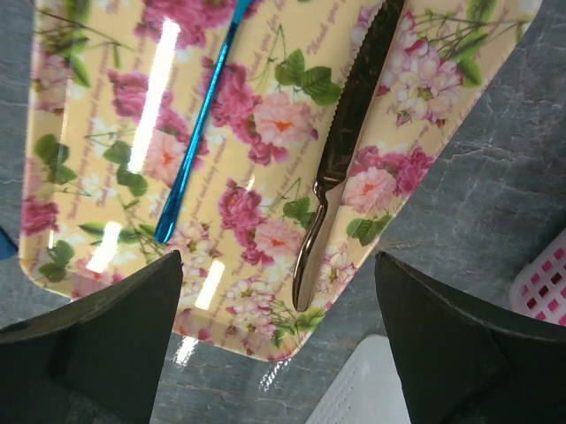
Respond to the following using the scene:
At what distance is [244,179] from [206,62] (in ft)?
0.228

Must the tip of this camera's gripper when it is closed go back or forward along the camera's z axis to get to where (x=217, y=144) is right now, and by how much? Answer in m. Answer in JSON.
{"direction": "forward", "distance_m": 0.054}

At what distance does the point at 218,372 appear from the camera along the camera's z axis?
0.316 metres

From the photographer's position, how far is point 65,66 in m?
0.184

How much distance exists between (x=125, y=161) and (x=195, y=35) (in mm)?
86

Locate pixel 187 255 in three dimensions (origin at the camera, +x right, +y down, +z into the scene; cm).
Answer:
(-6.7, 3.0, 24.6)

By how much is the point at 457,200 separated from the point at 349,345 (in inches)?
5.88

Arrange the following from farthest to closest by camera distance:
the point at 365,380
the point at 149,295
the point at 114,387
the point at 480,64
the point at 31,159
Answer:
the point at 365,380 → the point at 31,159 → the point at 480,64 → the point at 149,295 → the point at 114,387

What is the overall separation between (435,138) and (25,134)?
24.3 centimetres

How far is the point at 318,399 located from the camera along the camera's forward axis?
0.330m

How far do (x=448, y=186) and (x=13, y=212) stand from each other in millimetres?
294

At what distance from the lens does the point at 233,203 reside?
0.222 m

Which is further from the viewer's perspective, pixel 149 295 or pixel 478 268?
pixel 478 268

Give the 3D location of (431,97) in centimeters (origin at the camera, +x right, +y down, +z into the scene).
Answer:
(8.2, -6.3, 18.8)

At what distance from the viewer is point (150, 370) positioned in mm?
114

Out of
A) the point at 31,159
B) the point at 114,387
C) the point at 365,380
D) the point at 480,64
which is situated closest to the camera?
the point at 114,387

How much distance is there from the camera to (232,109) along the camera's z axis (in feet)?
0.633

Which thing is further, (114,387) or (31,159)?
(31,159)

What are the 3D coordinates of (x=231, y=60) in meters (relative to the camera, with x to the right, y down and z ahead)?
(-0.026, -0.080, 0.181)

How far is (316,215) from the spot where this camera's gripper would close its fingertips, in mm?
82

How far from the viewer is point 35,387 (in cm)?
6.2

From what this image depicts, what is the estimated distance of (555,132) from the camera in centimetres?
19.8

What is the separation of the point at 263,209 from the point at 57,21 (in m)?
0.146

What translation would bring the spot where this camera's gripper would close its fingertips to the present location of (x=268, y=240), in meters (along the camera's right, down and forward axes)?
(-0.007, -0.002, 0.087)

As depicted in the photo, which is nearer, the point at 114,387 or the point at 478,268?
the point at 114,387

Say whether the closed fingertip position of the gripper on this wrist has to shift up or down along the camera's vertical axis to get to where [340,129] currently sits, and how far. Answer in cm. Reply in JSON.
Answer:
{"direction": "up", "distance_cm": 6.7}

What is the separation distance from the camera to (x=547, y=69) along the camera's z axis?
0.181 m
